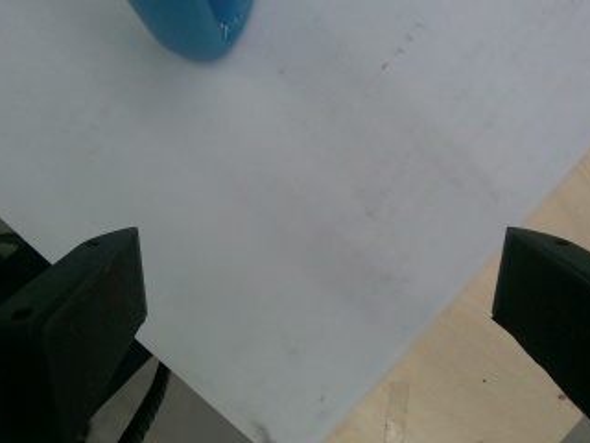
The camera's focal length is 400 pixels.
distance from camera to the spot at <209, 209> (centimeters): 22.3
the spot at <439, 216> distance to camera (centimeters): 22.8
measured depth of the spot at <0, 34> (centimeters): 21.6
depth of the spot at <58, 41> (centimeters): 21.7
the spot at <561, 211> depth value (centimeters): 25.0
3D distance between the spot at <32, 192> and the spot at <439, 216> (centimeters): 22.9
distance camera to the spot at <295, 390> (centimeters): 22.8
the spot at <32, 192> camera range (centimeters): 21.9
